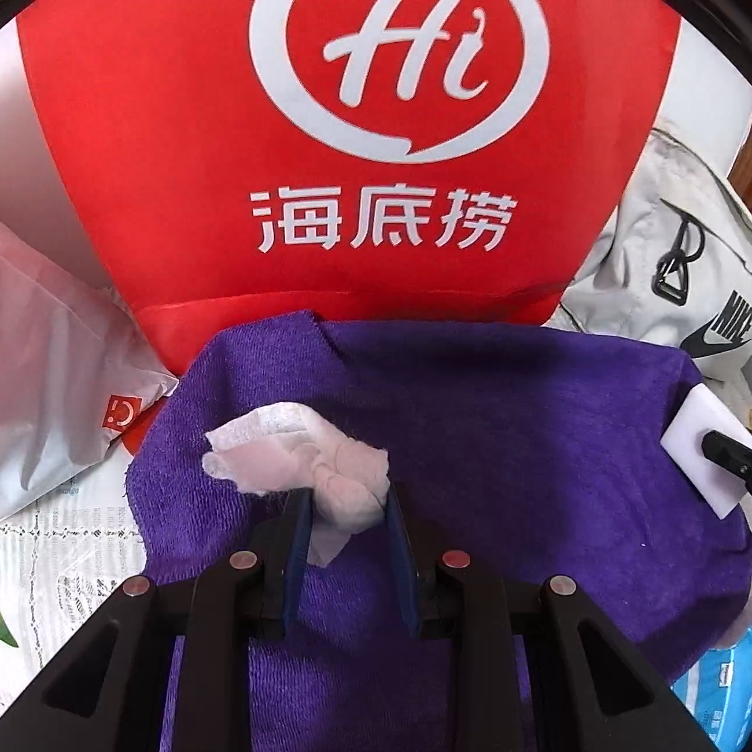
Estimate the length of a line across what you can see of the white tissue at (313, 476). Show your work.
Real size: about 6.0 cm
Edge pixels: (243, 416), (370, 526)
Size in the image = sqrt((370 - 243)^2 + (526 - 416)^2) = 168 px
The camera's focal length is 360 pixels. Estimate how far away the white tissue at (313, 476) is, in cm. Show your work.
Depth = focal length * real size / size in the image = 360 * 6.0 / 168 = 12.9 cm
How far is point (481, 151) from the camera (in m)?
0.09
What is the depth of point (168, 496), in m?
0.11
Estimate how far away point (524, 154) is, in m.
0.09
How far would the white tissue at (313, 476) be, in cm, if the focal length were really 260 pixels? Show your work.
Depth = focal length * real size / size in the image = 260 * 6.0 / 168 = 9.3 cm
